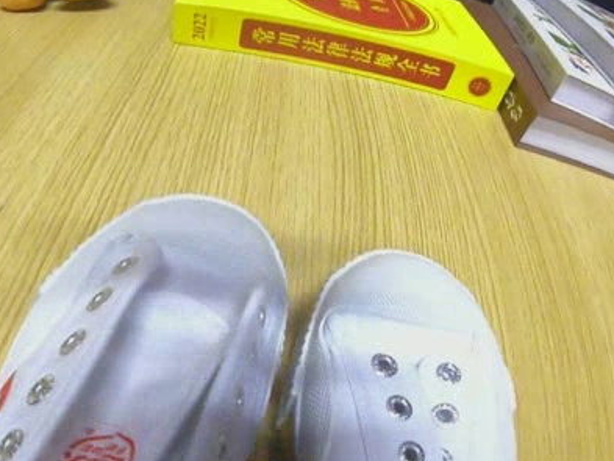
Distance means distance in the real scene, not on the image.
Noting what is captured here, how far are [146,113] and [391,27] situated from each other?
0.672 feet

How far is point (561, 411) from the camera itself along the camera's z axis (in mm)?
216

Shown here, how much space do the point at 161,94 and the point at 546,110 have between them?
0.881 feet

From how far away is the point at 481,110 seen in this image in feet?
1.248

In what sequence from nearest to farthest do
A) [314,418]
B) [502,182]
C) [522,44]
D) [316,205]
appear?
1. [314,418]
2. [316,205]
3. [502,182]
4. [522,44]

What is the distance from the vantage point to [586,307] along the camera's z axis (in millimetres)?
267

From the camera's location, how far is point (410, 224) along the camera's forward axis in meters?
0.273

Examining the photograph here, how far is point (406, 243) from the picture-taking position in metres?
0.264

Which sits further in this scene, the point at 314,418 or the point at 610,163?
the point at 610,163

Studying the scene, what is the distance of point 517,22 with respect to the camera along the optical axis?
1.407 ft

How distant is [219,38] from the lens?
34.6 cm

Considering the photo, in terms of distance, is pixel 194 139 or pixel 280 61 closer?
pixel 194 139

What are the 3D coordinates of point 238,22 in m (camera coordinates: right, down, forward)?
(-0.042, -0.170, 0.337)

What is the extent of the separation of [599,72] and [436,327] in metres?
0.326

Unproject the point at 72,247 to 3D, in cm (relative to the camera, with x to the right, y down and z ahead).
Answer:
(-10.5, 0.8, 21.3)

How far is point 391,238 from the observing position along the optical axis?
0.263 metres

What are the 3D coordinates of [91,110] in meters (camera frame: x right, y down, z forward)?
(-0.126, -0.086, 0.282)

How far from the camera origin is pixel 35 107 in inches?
10.82

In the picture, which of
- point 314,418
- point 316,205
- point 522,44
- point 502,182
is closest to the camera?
point 314,418

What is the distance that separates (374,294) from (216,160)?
5.21 inches

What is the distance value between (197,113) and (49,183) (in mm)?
105

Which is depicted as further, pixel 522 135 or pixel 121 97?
pixel 522 135

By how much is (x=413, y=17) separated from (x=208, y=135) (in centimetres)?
23.0
